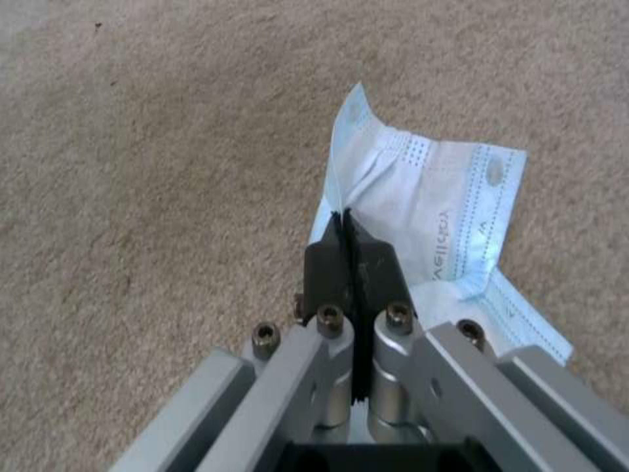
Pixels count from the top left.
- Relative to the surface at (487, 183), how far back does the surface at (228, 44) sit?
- 12.4 centimeters.
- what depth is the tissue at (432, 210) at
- 15.5 centimeters.
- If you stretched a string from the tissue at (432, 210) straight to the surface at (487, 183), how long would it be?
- 2.6 centimeters.
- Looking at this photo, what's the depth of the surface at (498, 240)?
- 14.4 centimeters.
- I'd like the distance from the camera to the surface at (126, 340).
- 15.5 centimeters.
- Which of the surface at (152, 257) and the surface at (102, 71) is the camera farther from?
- The surface at (102, 71).
